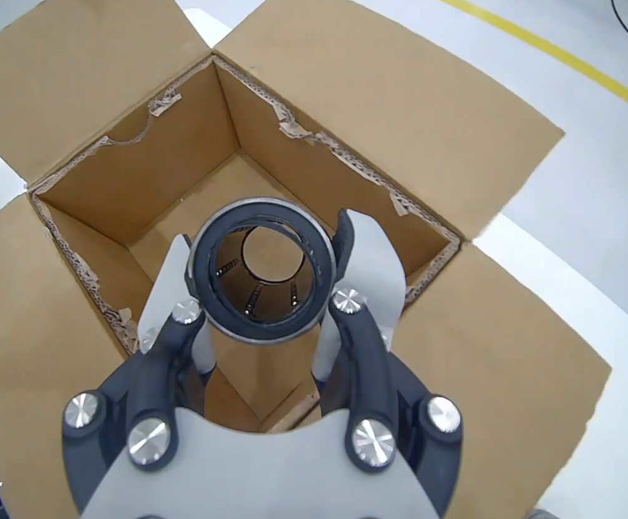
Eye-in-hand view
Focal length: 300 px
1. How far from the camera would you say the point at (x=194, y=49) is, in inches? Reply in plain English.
From the viewpoint of this photo, the point at (x=194, y=49) is 10.6 in away.
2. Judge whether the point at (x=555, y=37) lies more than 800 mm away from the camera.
Yes.
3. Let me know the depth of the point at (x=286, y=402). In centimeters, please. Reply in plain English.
The camera sees the point at (x=286, y=402) at a depth of 32.8 cm.
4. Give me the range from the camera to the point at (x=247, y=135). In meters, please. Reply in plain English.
The distance from the camera to the point at (x=247, y=135) is 0.367 m.
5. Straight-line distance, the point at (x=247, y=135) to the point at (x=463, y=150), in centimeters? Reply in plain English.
Between the point at (x=247, y=135) and the point at (x=463, y=150), the distance is 25.5 cm.
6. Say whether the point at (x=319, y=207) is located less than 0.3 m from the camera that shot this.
No.
